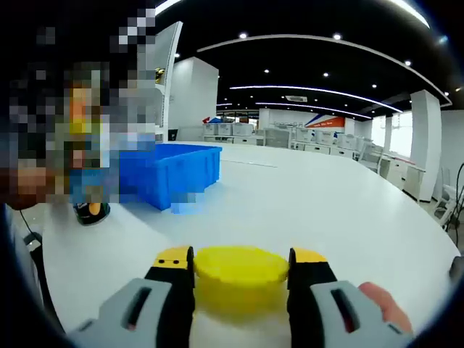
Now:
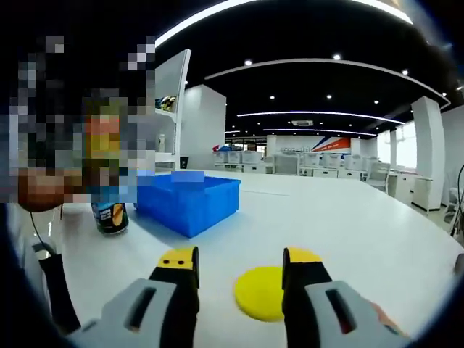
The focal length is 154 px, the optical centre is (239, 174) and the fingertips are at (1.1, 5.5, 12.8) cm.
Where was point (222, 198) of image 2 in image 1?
[202, 167]
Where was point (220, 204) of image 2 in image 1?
[200, 173]
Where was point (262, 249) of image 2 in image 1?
[244, 222]
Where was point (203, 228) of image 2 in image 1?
[179, 199]
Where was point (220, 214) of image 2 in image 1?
[200, 184]
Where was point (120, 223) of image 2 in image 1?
[99, 212]
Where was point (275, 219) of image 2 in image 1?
[259, 191]
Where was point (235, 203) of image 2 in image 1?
[215, 172]
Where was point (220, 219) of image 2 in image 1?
[199, 189]
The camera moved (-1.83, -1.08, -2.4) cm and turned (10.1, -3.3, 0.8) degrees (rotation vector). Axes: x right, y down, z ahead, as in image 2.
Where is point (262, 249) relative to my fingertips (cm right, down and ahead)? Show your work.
Match in image 1: (244, 222)
Lens distortion: too large to triangulate
Estimated depth ~ 19.7 cm
Right of the camera ~ 3.2 cm
Down from the camera ~ 10.5 cm
From the fingertips = (right, down, depth) - fingertips = (3.2, 10.5, 19.7) - (1.1, 5.5, 12.8) = (2.1, 5.0, 6.9) cm
Would the fingertips close on that exact spot? no
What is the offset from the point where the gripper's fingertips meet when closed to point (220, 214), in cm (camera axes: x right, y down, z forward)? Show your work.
Match in image 1: (200, 184)
Lens distortion: too large to triangulate
Estimated depth ~ 28.5 cm
Right of the camera = (x - centre x) * depth / focal length = (220 - 239) * 28.5 / 154 = -3.5 cm
Down from the camera = (y - centre y) * depth / focal length = (214 - 174) * 28.5 / 154 = 7.4 cm
From the fingertips = (right, down, depth) - fingertips = (-3.5, 7.4, 28.5) - (1.1, 5.5, 12.8) = (-4.6, 1.9, 15.7) cm
Would the fingertips close on that exact spot? no
